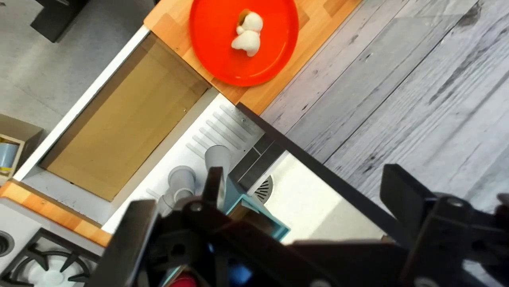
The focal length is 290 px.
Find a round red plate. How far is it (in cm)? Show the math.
Location: (244, 71)
Edges: (192, 43), (296, 43)
Apparent span = 296 - 192 = 104 px
Real span ≈ 16.6 cm
Distance from the camera = focal length · real span / apparent span = 290 · 16.6 / 104 = 46.3 cm
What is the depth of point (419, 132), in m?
0.265
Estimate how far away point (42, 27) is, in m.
0.810
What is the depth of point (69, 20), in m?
0.823
